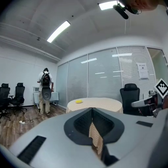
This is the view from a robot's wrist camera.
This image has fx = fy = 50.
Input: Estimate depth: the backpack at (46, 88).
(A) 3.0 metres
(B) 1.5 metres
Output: B
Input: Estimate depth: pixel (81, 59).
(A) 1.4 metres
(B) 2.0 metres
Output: B
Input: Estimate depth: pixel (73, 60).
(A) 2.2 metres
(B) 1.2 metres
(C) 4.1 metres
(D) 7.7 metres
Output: A
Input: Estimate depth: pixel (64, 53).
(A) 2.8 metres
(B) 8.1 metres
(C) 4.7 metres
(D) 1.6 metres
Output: A
